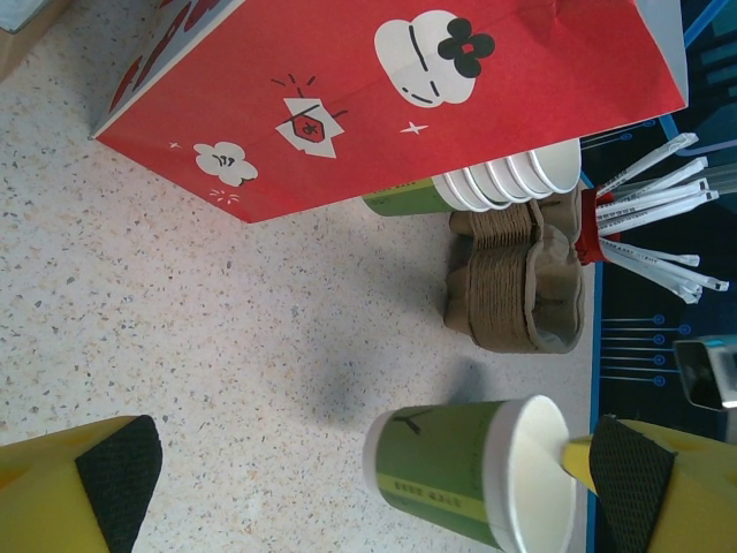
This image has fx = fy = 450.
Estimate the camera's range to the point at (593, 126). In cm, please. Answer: Looks like 15.8 cm.
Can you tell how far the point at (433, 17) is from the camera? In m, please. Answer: Roughly 0.138 m from the viewpoint.
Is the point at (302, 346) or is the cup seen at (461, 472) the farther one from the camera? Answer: It's the point at (302, 346).
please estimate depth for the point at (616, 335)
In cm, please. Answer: 84.6 cm, roughly.
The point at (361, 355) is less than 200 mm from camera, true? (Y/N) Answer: N.
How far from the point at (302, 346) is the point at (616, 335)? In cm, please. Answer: My estimate is 72.4 cm.
